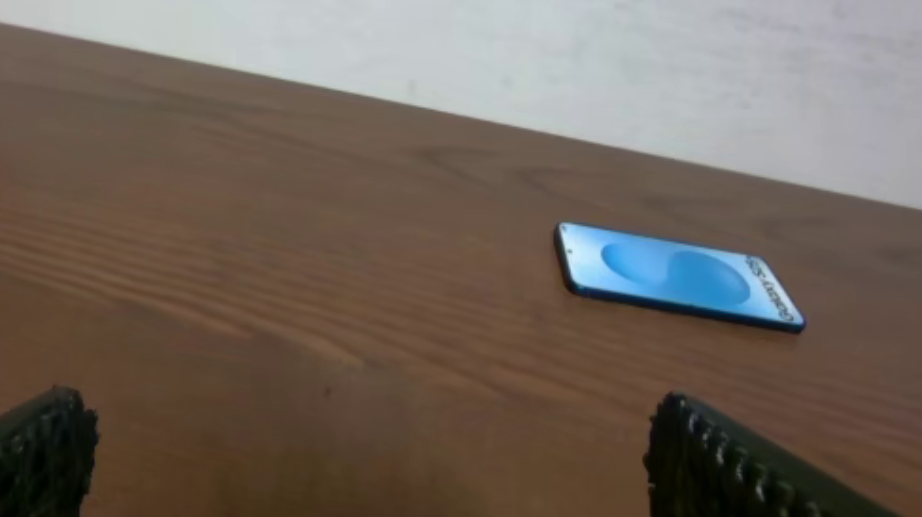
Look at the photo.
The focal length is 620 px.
From the wrist camera, does the phone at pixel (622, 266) show up left or right of the gripper? Answer: Right
In gripper-forward terms, how far away is the phone from the tips? Answer: Approximately 27.9 cm
